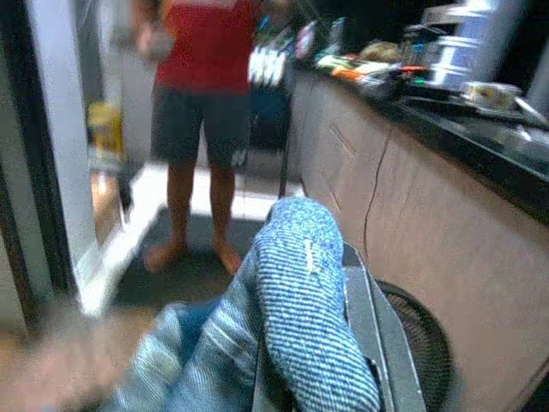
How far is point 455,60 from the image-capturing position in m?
1.108

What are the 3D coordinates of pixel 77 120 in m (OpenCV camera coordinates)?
(-0.570, -0.242, 0.995)

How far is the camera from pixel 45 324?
3.169 feet

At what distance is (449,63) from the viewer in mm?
1121

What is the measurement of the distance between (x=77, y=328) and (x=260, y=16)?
1.078m

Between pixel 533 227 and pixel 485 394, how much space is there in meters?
0.280

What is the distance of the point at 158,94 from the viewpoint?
3.637 ft

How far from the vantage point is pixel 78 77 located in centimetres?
98.4

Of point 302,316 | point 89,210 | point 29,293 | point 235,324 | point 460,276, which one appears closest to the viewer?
point 302,316

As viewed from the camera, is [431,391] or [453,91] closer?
[431,391]

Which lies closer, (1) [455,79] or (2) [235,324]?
(2) [235,324]

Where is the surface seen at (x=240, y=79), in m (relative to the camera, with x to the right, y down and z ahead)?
(-0.117, -0.401, 1.113)

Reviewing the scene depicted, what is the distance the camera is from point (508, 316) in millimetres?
534

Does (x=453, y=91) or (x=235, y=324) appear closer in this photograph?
(x=235, y=324)

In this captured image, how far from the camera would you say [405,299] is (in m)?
0.560

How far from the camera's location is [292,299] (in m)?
0.065

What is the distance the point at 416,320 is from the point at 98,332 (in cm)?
89.0

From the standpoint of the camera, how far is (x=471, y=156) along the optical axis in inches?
25.60

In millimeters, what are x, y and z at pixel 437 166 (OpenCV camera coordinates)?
(354, -87, 774)

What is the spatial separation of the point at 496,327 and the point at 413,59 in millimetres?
1115

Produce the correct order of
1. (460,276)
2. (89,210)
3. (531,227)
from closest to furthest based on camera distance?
(531,227) < (460,276) < (89,210)

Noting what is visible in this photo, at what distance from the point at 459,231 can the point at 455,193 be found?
7.8 centimetres

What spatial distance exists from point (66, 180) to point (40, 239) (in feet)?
0.568
